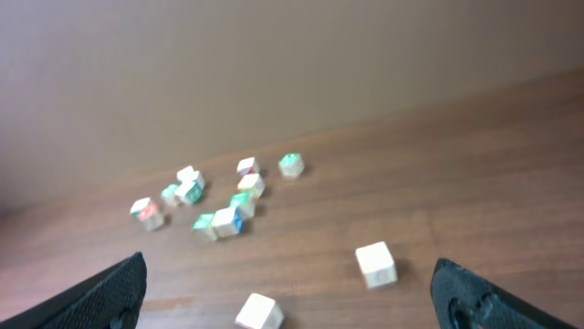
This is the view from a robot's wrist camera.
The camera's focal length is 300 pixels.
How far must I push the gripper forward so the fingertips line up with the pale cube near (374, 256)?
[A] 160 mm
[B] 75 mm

[A] 160 mm

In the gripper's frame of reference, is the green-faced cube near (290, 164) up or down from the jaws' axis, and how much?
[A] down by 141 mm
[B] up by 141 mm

[A] down by 141 mm

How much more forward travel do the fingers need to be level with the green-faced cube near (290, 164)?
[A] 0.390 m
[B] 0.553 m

[A] 0.390 m

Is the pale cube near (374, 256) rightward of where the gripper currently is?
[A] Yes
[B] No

[A] Yes

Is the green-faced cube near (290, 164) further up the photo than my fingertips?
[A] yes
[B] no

[A] yes

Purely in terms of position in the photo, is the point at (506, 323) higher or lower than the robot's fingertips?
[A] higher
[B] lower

[B] lower

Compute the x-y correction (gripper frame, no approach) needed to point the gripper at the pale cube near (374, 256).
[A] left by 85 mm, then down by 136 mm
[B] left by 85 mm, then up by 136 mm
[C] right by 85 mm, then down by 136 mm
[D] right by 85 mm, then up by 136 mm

[C] right by 85 mm, then down by 136 mm

